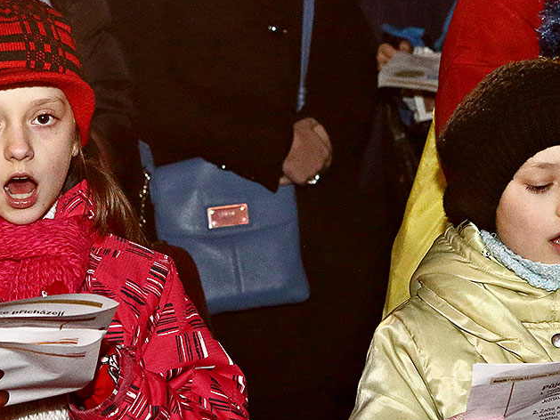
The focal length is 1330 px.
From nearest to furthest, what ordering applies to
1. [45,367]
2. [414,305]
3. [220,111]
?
1. [45,367]
2. [414,305]
3. [220,111]

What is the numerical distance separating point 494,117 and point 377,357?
46cm

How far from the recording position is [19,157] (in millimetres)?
2357

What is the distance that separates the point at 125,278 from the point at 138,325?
10cm

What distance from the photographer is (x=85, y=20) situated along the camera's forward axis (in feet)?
12.5

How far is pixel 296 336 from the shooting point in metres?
4.10

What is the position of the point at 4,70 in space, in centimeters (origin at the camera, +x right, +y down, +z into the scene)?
(-50, -25, 238)

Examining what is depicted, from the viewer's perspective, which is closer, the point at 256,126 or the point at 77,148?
the point at 77,148

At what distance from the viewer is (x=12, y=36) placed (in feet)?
7.91

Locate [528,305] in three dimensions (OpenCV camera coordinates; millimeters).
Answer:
(426, 163, 2308)

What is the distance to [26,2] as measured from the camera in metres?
2.52

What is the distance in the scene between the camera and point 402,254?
9.11 feet

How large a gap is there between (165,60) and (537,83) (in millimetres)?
1828

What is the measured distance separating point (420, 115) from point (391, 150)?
0.60 ft

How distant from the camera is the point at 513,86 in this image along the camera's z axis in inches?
91.3

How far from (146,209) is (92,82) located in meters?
0.42

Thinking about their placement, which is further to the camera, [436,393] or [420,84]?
[420,84]

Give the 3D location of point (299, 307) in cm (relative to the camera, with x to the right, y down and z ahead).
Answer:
(6, 30, 412)

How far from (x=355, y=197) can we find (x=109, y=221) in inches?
68.8

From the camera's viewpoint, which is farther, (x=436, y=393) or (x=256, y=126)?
(x=256, y=126)

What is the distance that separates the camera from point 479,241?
7.81 feet

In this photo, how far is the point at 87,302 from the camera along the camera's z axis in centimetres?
197

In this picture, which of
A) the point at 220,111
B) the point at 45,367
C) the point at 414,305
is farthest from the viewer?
the point at 220,111
